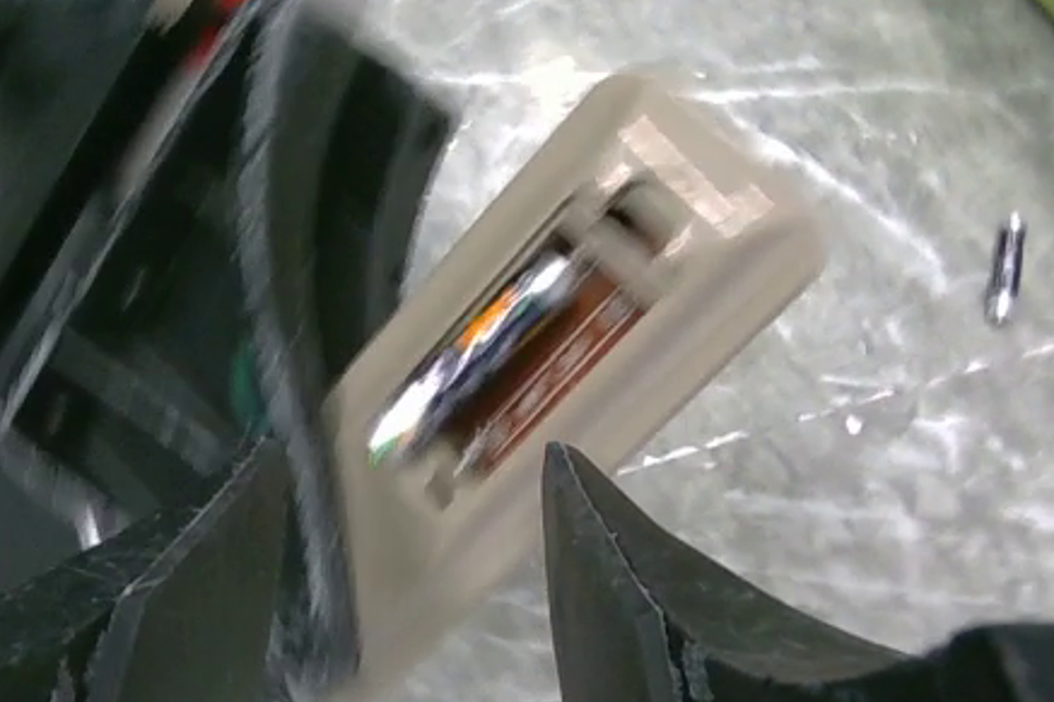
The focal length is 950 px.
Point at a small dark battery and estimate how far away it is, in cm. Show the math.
Location: (999, 300)
Edge pixels: (996, 325), (1018, 216)
Apparent size = √((1018 - 996)² + (325 - 216)²) = 111 px
Actual size ≈ 4.7 cm
Distance from the camera = focal length · actual size / apparent size = 950 · 4.7 / 111 = 40.2 cm
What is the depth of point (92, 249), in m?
0.17
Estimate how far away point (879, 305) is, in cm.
39.7
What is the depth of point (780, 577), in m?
0.38
